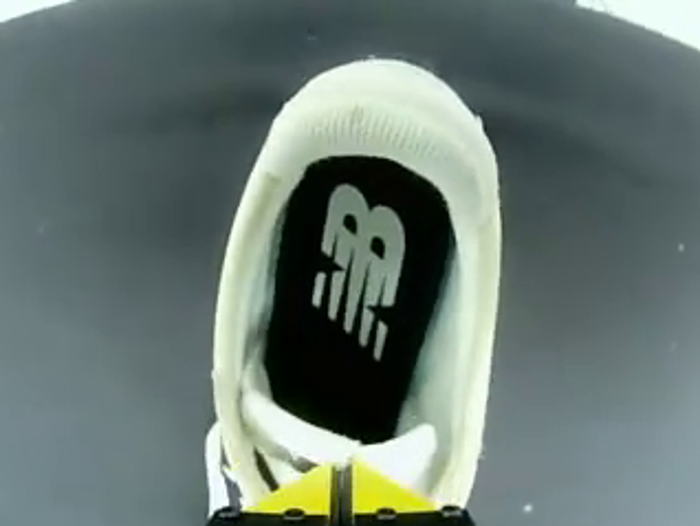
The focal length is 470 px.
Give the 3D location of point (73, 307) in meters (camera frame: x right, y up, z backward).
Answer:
(-0.143, -0.021, -0.210)

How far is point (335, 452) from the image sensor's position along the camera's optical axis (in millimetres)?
114

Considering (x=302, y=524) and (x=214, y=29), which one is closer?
(x=302, y=524)

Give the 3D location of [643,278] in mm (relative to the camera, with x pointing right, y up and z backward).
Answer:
(149, -6, -203)

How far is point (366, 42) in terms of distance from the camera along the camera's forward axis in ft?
0.611

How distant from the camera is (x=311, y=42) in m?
0.187

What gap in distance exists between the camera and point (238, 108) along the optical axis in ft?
0.630

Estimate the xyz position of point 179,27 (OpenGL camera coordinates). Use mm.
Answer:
(-78, 110, -185)

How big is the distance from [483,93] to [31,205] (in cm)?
22.8

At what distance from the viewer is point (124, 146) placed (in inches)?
7.69

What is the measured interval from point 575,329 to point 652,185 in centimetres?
8.3

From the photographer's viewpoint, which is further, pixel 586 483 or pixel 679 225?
pixel 586 483

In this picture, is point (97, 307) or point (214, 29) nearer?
point (214, 29)

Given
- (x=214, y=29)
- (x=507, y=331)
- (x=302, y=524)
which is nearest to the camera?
(x=302, y=524)

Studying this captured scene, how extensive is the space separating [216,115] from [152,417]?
0.155 m

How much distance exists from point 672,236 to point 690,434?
13.1cm

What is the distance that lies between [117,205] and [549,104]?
0.205m

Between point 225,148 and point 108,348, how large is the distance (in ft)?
0.387

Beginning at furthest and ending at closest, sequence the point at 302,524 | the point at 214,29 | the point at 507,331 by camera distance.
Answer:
the point at 507,331 > the point at 214,29 > the point at 302,524

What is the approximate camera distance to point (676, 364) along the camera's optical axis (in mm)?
211

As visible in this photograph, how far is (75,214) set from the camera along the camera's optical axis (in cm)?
20.1

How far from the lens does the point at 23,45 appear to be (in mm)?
185

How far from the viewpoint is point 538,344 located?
0.687ft
